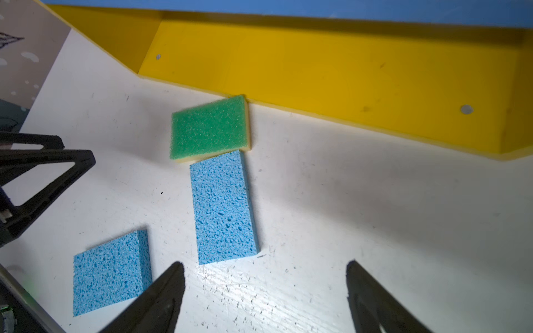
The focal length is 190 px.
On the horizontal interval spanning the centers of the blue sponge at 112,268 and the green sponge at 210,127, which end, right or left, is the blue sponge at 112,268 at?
left
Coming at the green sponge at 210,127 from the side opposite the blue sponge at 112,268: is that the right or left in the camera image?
right
